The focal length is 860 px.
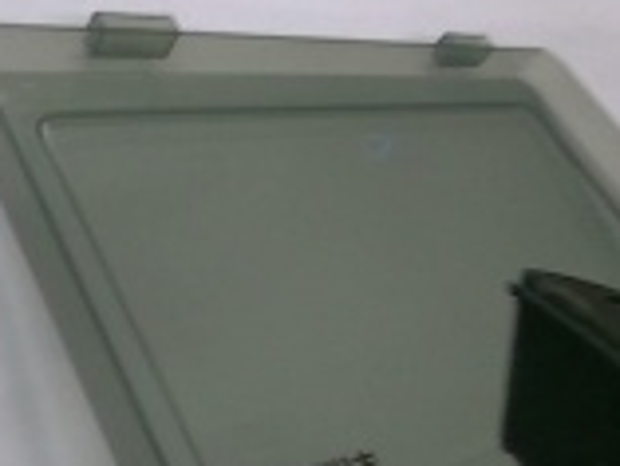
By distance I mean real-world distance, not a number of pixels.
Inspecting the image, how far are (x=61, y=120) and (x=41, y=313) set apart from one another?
4.2 cm

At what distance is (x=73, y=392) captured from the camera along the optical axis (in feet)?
0.46

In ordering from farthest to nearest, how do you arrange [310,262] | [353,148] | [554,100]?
[554,100]
[353,148]
[310,262]

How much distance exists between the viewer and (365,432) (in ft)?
0.58

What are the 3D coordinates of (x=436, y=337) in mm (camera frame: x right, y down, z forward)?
(28, 24, 204)

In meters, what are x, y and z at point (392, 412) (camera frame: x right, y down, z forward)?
(0.017, 0.038, 0.184)

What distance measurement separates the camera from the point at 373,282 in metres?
0.20

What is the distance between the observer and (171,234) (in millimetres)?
170

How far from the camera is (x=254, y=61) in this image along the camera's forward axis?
0.689 ft

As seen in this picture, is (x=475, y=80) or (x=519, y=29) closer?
(x=475, y=80)

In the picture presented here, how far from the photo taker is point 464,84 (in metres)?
0.27

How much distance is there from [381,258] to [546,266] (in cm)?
6.2

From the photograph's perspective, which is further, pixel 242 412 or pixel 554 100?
pixel 554 100

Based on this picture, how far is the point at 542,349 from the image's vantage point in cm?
9.8

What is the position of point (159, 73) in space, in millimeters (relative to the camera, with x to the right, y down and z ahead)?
(-34, -35, 189)

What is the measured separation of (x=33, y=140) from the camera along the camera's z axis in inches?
6.28

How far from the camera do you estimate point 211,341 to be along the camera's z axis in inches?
6.43

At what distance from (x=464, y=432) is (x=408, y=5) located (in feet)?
0.45

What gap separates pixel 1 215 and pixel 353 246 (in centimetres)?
8.4

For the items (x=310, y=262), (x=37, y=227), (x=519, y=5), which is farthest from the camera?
(x=519, y=5)

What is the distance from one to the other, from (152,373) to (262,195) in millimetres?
55

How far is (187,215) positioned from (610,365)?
0.10 m

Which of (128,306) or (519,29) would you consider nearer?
(128,306)
